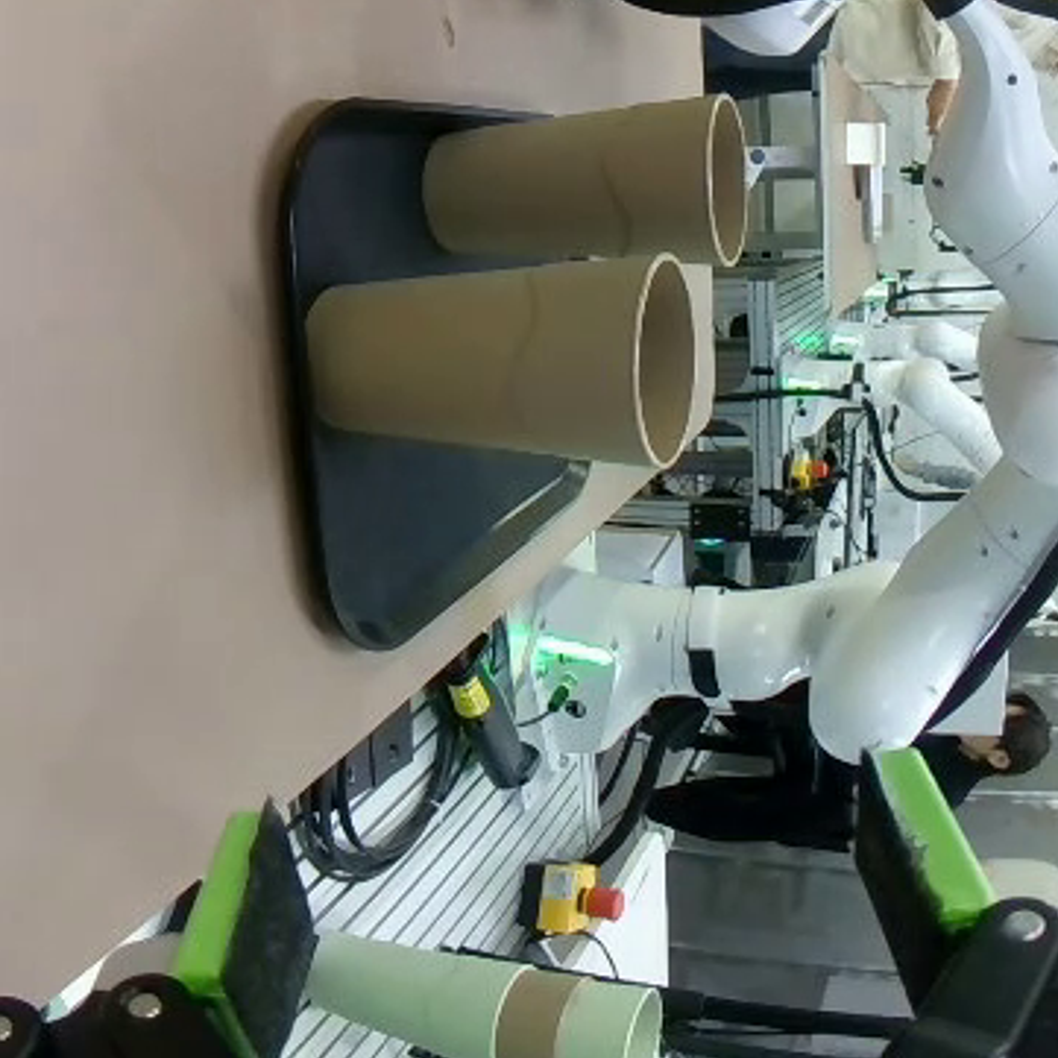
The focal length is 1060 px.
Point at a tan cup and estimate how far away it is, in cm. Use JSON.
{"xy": [643, 177], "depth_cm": 48.2}
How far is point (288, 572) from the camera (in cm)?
44.5
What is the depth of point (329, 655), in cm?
47.5
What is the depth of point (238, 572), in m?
0.412
